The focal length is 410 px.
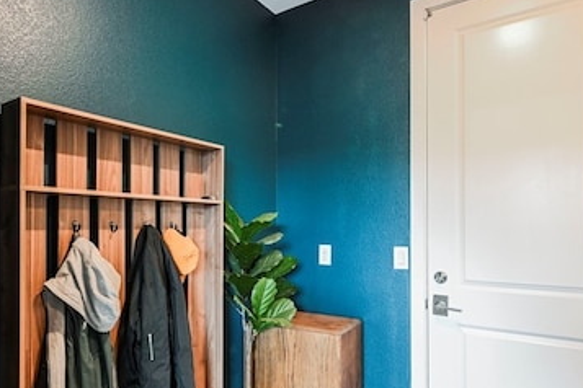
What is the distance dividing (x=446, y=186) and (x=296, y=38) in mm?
1373

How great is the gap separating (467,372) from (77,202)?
2.00 meters

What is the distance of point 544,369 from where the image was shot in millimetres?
1951

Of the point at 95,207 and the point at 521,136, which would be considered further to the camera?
the point at 521,136

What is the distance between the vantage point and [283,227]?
2703mm

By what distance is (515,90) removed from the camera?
2.12 m

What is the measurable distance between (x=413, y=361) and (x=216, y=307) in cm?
111

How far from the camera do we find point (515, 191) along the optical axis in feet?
6.81

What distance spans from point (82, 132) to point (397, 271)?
1.73m

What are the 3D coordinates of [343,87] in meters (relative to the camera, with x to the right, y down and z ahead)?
(0.28, -0.63, 2.57)

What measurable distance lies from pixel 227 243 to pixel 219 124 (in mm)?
696

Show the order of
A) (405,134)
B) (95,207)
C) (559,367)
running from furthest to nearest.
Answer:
(405,134) > (559,367) > (95,207)

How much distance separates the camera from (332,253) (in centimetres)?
250

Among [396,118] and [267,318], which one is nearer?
[267,318]

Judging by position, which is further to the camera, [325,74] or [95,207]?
[325,74]

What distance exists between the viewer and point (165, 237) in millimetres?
1748

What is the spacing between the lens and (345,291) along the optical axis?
244 centimetres

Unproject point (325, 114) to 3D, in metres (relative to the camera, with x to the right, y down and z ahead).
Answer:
(0.18, -0.48, 2.62)

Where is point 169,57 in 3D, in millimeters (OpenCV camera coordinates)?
(-622, -668, 2002)

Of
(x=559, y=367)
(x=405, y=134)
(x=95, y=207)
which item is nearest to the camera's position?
(x=95, y=207)

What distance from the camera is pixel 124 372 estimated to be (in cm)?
148

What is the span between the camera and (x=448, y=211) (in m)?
2.20

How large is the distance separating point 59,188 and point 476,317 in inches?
77.6
